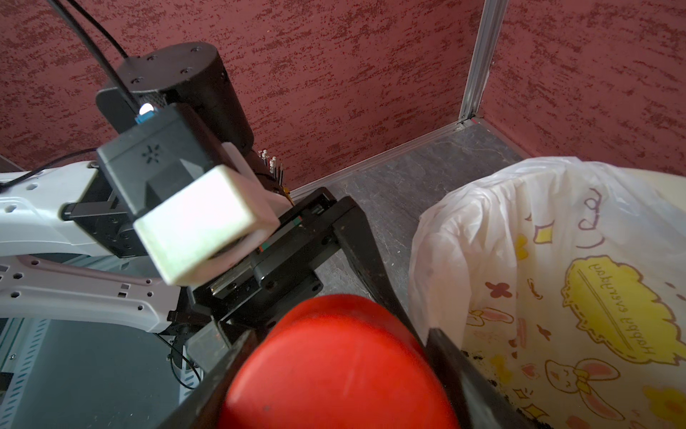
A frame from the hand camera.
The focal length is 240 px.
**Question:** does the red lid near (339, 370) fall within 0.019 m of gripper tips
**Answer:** no

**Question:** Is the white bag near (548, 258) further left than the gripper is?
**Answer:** no

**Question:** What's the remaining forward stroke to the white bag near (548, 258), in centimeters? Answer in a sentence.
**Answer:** To be level with the white bag near (548, 258), the gripper must still advance 11.7 cm.

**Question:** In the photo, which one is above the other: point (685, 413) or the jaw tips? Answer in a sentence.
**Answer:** In the photo, the jaw tips are above point (685, 413).

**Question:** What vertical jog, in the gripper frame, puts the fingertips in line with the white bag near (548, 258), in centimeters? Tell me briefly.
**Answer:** Go 4.7 cm down.

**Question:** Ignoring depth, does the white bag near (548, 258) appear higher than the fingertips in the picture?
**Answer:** Yes.

